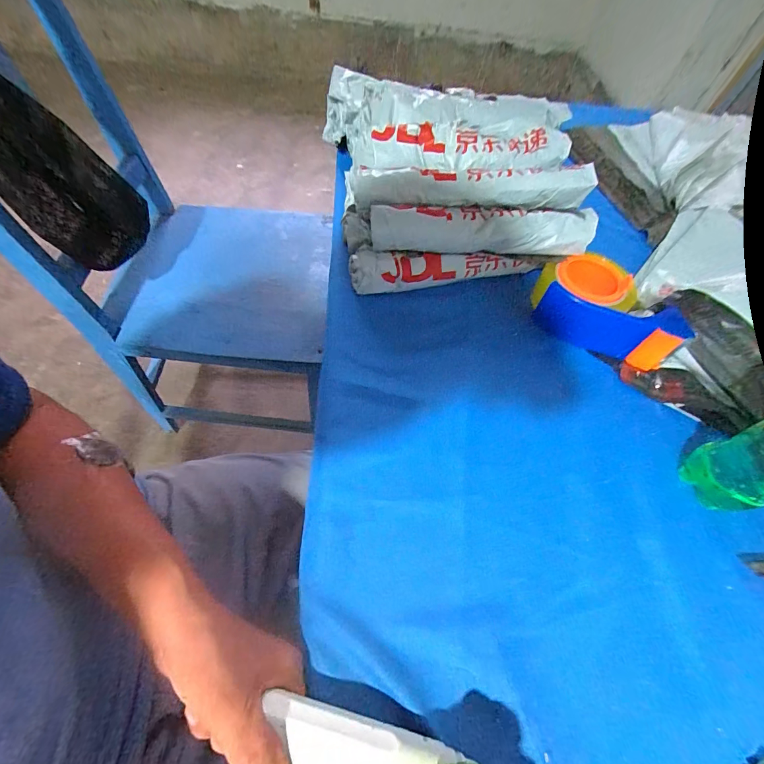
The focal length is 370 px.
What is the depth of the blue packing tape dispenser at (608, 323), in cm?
42.7
